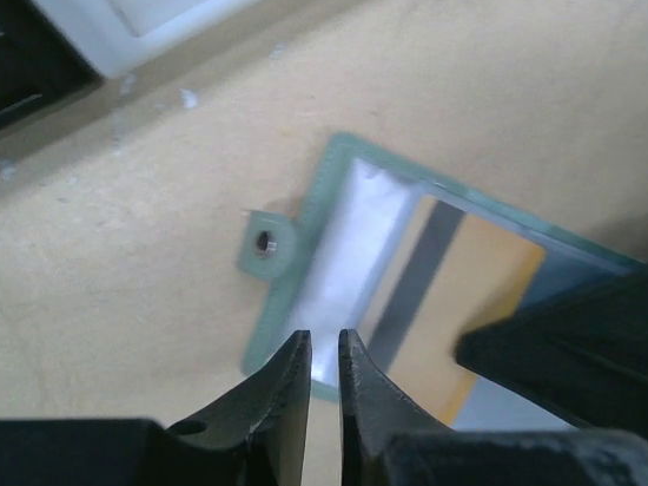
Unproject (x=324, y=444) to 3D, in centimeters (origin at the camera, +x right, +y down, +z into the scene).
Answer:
(0.0, 9.0, 20.1)

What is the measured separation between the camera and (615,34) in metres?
0.18

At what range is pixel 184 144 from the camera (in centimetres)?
17.6

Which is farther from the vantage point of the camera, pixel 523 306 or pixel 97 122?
pixel 523 306

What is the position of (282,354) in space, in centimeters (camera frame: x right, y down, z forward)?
(-1.1, 2.9, 11.7)

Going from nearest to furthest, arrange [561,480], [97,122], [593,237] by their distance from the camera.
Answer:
[561,480], [97,122], [593,237]

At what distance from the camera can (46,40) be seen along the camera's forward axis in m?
0.13

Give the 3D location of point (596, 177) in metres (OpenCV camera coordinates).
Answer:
(0.117, -0.028, 0.190)

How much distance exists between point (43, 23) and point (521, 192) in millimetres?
172

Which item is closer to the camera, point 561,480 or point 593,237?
point 561,480

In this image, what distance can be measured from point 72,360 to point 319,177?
12.3 cm

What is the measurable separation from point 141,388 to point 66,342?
0.03 metres

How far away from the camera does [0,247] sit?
0.582 feet

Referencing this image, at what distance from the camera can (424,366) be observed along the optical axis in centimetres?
19.8

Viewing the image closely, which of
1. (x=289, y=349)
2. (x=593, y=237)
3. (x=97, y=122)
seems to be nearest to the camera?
(x=289, y=349)

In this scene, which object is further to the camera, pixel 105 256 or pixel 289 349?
pixel 105 256

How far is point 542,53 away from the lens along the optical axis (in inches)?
7.10

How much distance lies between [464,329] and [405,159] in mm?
78

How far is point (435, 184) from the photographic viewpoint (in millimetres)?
185

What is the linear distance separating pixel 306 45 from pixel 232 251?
0.08 metres

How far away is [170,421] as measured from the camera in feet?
0.64

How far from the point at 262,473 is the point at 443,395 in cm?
15.8

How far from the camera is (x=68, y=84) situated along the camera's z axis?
13.9cm
